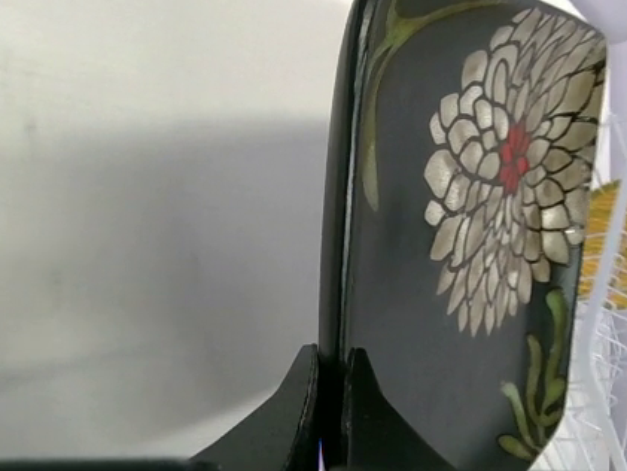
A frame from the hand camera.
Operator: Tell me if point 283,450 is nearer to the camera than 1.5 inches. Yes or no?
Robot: no
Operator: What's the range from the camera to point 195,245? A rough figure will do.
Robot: ~11 inches
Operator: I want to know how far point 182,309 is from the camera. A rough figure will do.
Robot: ~11 inches
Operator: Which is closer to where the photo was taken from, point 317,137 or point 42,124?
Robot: point 42,124
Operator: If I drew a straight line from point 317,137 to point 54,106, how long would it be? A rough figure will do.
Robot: ~6 inches
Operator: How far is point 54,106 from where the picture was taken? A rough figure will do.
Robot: ~9 inches
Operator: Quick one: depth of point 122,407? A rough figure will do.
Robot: ~10 inches
